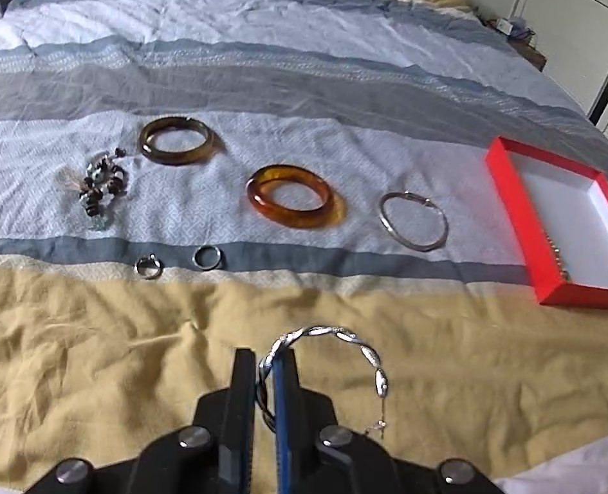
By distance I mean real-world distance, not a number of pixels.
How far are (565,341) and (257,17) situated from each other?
74.5 cm

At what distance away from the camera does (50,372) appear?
19.8 cm

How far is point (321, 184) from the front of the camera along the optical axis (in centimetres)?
35.3

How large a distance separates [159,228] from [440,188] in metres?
0.28

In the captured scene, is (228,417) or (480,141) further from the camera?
(480,141)

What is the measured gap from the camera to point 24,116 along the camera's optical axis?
0.36 meters

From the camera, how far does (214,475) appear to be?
6.9 centimetres

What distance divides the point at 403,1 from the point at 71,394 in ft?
4.50

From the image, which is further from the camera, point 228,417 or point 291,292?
point 291,292

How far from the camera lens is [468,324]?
0.944 ft

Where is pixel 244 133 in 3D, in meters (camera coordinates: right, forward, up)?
(-0.060, 0.390, 0.117)

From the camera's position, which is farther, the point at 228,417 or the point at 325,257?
the point at 325,257

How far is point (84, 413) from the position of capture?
188 mm

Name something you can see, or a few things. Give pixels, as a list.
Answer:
- twisted silver bracelet [336,338]

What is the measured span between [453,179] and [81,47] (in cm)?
58.4

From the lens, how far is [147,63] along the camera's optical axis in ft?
1.58

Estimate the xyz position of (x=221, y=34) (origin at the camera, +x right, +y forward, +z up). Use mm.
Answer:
(-133, 595, 365)

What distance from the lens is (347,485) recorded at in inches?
2.67
